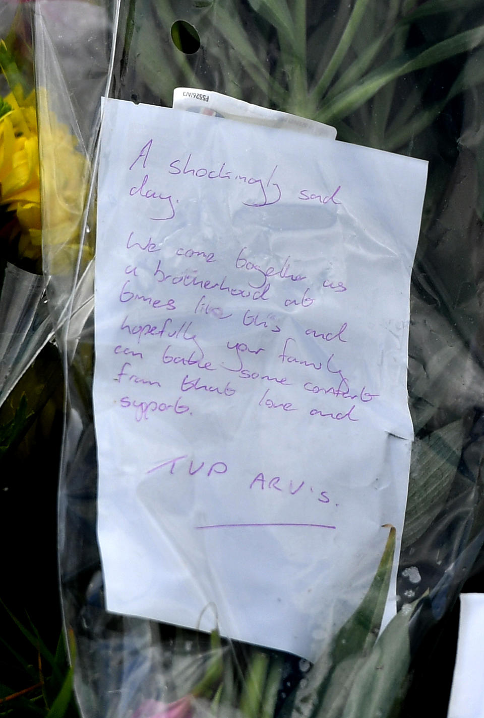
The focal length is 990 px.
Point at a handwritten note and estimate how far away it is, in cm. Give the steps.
Location: (249, 371)
Endpoints: (245, 126), (254, 642)
Size in the image = √((254 - 245)² + (642 - 126)²) = 516 px
Actual size ≈ 17.0 cm
Distance from the camera = focal length × actual size / size in the image = 990 × 17.0 / 516 = 32.6 cm
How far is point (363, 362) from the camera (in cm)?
32.8
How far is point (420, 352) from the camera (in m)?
0.335
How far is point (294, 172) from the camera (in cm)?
32.9
